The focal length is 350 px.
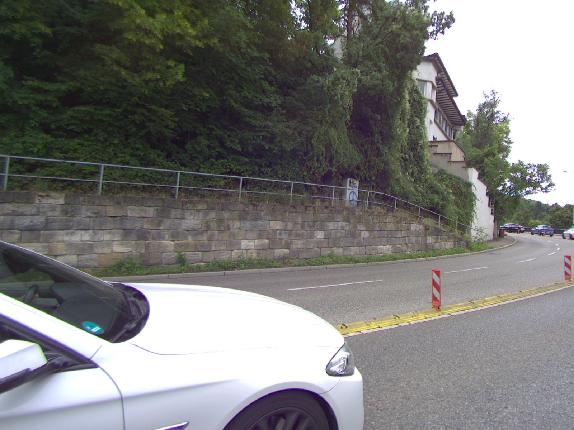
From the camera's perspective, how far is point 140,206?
1001 cm

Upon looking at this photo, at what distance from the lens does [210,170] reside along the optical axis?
1261 centimetres

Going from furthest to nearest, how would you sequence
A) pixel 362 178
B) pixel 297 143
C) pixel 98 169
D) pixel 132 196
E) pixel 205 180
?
pixel 362 178, pixel 297 143, pixel 205 180, pixel 98 169, pixel 132 196

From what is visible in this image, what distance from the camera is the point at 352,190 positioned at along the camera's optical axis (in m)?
16.6

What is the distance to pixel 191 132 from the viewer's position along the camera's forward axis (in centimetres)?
1418

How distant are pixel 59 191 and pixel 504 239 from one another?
30183 millimetres

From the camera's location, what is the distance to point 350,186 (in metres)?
14.5

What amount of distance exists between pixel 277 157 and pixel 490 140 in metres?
33.4

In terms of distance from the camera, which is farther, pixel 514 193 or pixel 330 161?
pixel 514 193

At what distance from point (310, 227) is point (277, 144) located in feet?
11.5

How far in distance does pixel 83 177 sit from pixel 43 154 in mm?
1962

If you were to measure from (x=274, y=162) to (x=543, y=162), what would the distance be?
28396 mm

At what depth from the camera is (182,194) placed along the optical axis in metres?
12.2

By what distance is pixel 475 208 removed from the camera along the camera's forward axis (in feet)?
82.1

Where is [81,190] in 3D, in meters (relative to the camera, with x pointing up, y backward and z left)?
(0.69, -10.79, 6.03)

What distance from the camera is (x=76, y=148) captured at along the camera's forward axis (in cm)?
1067

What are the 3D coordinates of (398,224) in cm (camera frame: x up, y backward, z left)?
(-42, -1580, -506)

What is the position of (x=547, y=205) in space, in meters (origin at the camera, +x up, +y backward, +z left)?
(1.79, -67.02, -51.61)

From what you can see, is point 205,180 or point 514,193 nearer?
point 205,180

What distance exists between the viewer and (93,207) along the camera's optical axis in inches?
372

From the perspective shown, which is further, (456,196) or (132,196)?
(456,196)

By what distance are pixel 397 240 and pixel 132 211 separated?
36.1 ft

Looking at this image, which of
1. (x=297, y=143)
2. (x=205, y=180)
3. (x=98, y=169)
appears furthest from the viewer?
(x=297, y=143)
